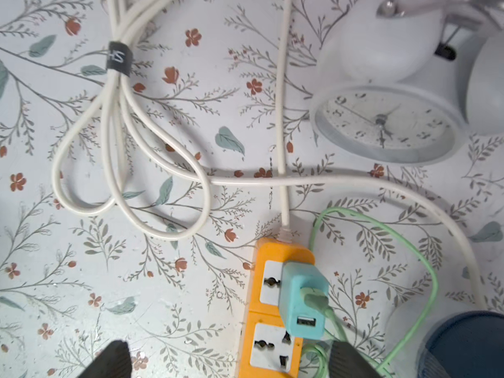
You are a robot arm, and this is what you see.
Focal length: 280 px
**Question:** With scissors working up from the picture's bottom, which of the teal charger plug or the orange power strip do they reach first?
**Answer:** the orange power strip

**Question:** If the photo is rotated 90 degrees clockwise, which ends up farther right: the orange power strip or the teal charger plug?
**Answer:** the teal charger plug

